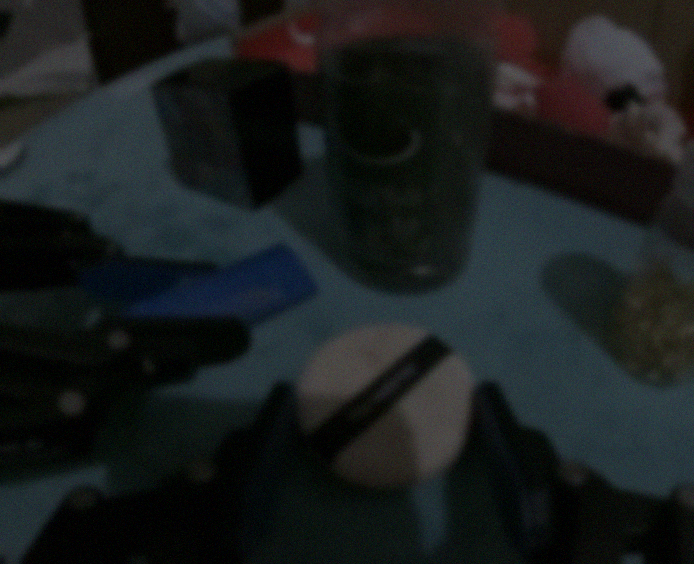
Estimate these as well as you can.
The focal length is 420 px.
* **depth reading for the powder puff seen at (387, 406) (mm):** 112
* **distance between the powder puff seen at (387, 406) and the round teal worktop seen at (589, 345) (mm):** 80
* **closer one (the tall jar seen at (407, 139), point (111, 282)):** tall jar seen at (407, 139)
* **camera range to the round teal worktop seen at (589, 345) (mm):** 133
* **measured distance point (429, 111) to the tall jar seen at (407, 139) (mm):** 10
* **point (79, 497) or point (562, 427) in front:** point (79, 497)
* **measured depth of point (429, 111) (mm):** 107
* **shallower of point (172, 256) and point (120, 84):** point (172, 256)
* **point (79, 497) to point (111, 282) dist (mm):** 89
